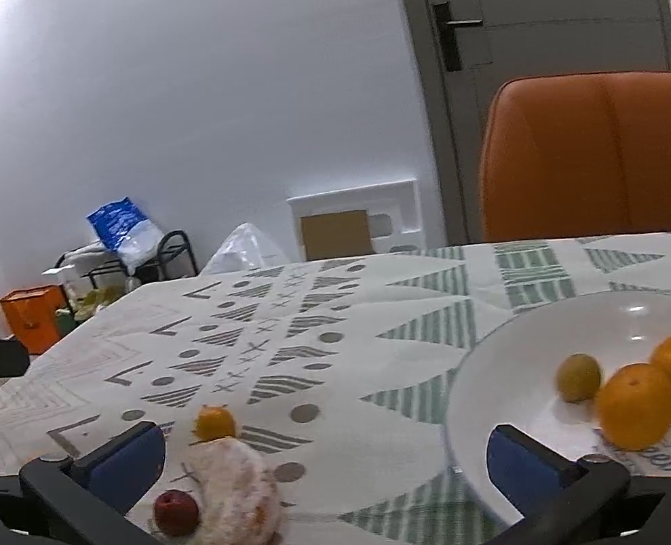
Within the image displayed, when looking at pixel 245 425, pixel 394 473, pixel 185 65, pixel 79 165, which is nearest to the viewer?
pixel 394 473

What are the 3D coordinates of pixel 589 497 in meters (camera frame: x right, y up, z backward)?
(0.043, -0.036, -0.070)

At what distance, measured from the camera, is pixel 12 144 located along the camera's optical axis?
2.038 meters

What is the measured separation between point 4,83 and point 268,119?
54.86 inches

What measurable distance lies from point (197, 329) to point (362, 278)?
163 mm

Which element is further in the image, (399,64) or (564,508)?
(399,64)

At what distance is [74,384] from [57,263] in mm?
1901

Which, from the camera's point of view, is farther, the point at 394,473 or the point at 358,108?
the point at 358,108

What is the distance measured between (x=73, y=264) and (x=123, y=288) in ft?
0.806

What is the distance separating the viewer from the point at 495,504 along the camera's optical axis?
16.7 cm

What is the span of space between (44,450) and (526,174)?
0.639 meters

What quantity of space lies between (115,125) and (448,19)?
1.342 m

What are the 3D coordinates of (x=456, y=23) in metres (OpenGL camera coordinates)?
(0.387, 0.802, -1.454)

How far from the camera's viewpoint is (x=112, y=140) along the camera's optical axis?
1.911 m

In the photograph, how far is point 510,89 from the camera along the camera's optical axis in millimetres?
686

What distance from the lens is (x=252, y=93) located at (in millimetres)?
1714

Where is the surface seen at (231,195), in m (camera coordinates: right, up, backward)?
(-0.394, 0.295, -1.884)

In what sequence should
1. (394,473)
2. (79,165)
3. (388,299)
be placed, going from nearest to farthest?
(394,473) → (388,299) → (79,165)

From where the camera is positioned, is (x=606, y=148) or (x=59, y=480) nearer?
(x=59, y=480)

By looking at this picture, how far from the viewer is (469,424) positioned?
0.725 ft

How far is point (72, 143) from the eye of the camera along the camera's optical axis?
1.959 meters

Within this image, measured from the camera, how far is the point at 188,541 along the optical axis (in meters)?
0.222

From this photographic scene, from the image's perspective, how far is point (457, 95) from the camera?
1.549 metres
